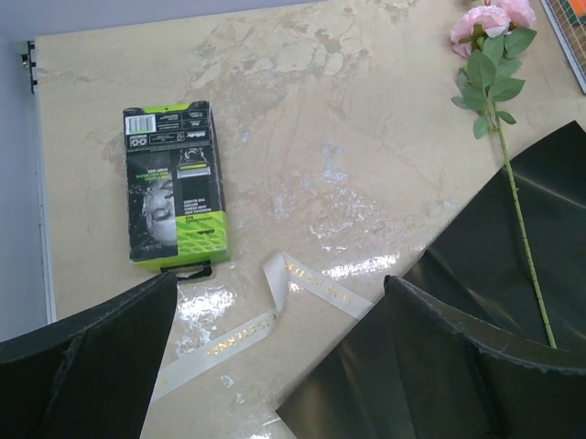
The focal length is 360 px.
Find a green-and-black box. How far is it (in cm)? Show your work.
Position in the image: (174, 183)
Endpoints: (166, 106), (180, 265)
Apparent size = sqrt((180 - 166)^2 + (265 - 106)^2) = 160 px
True size: about 18.3 cm
Distance = focal length * true size / apparent size = 360 * 18.3 / 160 = 41.2 cm
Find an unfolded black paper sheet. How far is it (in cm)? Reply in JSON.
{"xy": [513, 265], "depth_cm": 44.7}
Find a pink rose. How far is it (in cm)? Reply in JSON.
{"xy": [494, 20], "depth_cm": 48.2}
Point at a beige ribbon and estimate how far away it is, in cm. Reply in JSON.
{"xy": [302, 283], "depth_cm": 41.8}
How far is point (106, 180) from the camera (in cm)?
43.3
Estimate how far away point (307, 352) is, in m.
0.398
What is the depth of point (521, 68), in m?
0.541
